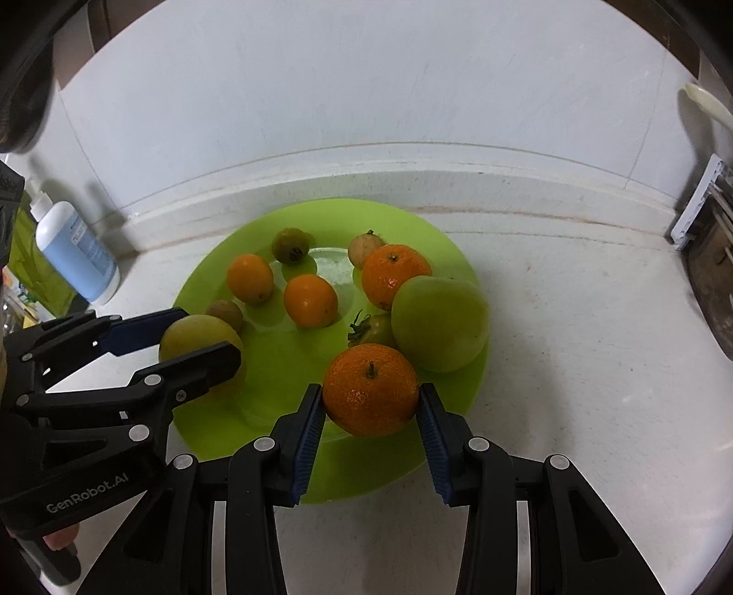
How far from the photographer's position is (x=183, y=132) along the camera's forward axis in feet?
0.542

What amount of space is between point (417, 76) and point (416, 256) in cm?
13.8

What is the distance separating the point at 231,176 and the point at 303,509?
0.263m

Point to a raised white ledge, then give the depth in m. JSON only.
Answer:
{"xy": [367, 179], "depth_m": 0.214}

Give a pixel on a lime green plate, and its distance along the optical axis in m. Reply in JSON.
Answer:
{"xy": [412, 220], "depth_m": 0.204}

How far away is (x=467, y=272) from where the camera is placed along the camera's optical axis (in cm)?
17.4

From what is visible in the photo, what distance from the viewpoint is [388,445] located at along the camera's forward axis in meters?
0.127

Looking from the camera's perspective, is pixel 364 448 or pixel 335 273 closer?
pixel 364 448

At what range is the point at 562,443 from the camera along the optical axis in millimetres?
129

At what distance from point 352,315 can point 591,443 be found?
0.182 meters

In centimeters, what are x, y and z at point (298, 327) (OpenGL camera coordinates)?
(-4.6, -0.8, -17.9)

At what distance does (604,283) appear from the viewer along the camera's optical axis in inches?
7.40

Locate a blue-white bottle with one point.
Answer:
[76,252]

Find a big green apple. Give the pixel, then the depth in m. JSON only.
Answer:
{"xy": [440, 323], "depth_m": 0.116}

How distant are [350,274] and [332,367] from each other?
0.098 metres

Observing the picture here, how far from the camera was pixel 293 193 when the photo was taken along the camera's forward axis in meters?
0.222

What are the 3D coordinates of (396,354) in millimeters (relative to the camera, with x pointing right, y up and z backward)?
(11, -16, -115)

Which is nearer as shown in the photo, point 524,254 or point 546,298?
point 546,298

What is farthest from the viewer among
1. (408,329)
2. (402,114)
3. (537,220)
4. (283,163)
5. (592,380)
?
(537,220)

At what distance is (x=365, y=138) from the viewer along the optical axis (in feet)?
0.638

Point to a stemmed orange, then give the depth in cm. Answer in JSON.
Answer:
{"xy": [371, 389], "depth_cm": 10.1}

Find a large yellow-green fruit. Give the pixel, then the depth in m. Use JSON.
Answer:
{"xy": [193, 337], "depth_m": 0.121}

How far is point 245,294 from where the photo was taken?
0.175 meters
